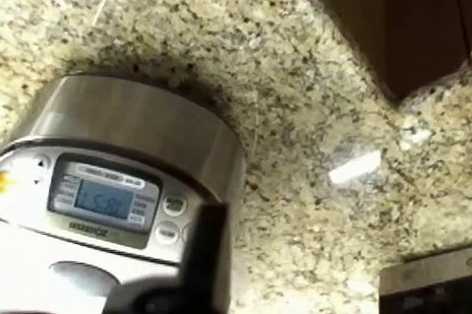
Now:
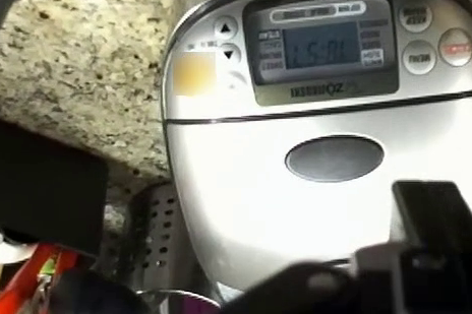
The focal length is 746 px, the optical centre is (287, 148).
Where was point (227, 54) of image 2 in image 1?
[35, 181]
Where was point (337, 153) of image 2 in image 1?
[87, 276]
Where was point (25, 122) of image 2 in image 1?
out of view
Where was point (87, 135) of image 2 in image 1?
out of view
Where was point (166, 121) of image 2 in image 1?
out of view
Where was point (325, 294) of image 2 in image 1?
on the gripper
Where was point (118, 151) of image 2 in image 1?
out of view
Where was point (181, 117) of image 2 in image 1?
out of view
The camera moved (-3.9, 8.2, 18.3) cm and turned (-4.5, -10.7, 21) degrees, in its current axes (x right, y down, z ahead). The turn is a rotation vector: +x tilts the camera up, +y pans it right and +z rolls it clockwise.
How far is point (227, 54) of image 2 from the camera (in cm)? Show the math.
In image 1: (35, 181)
Lens distortion: small
Without the rotation = (35, 181) rotated by (4.5, 10.7, -21) degrees = (197, 183)
Shift in y = 183 - 54 = 129 px
Pixels from centre = 183 - 148 = 35 px
Depth = (focal length * move down - pixels from centre * move ahead) / shift = (746 * 8.2 - 35 * 18.3) / 129 = (6117.2 - 640.5) / 129 = 5476.7 / 129 = 42.5 cm
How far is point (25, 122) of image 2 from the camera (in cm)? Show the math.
In image 1: out of view, so can't triangulate
Depth ≈ 68.4 cm
